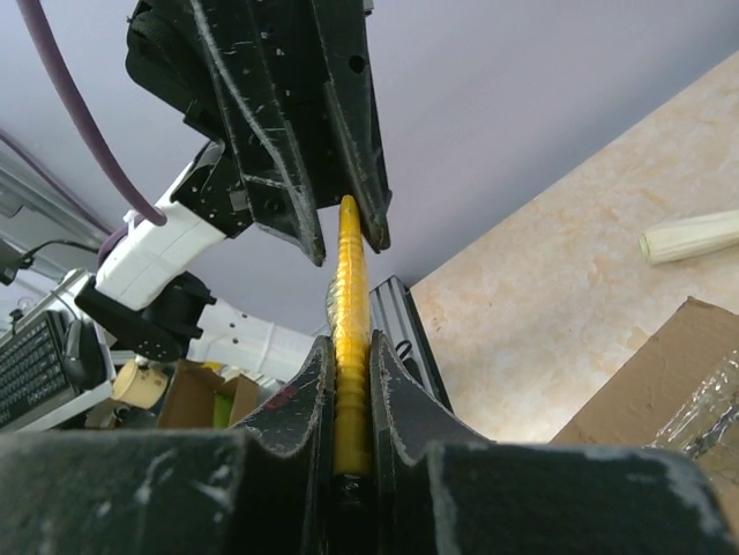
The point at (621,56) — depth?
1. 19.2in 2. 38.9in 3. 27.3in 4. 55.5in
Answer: 3
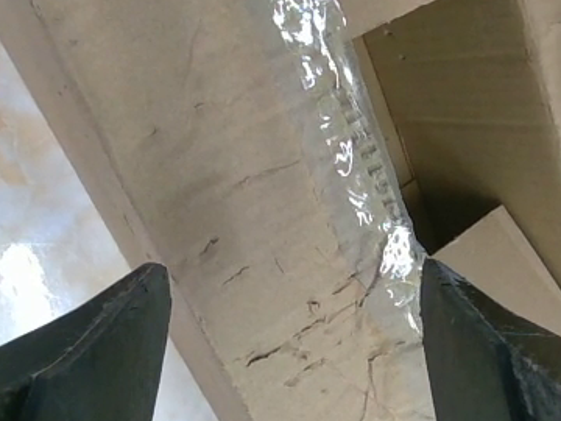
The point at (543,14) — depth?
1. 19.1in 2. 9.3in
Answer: 2
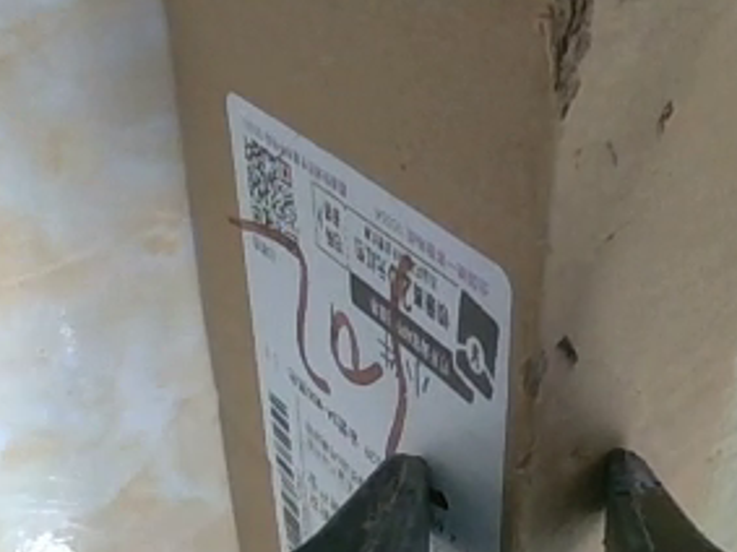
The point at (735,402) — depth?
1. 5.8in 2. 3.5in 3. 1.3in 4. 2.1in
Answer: 1
